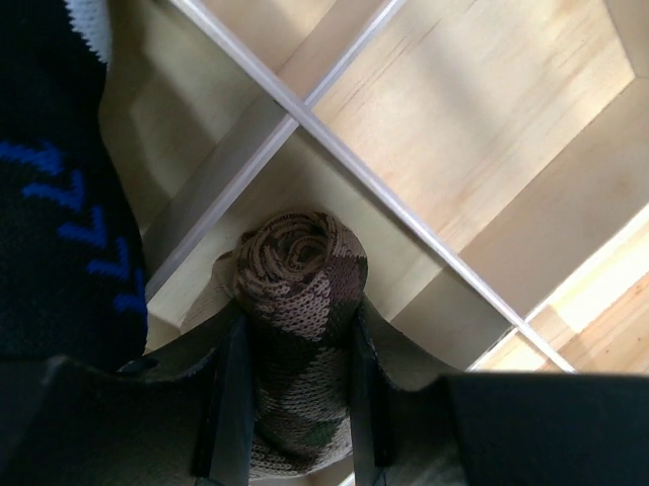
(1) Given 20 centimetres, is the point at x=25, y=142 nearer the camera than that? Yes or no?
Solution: Yes
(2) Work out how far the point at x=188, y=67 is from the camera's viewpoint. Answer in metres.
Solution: I'd estimate 0.118 metres.
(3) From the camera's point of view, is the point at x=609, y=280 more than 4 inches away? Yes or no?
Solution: Yes
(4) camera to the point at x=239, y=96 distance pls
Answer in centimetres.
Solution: Roughly 12.6 centimetres from the viewpoint.
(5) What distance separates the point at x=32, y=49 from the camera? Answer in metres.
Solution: The depth is 0.072 metres.
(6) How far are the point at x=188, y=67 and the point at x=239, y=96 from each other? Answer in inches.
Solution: It's about 0.7 inches.
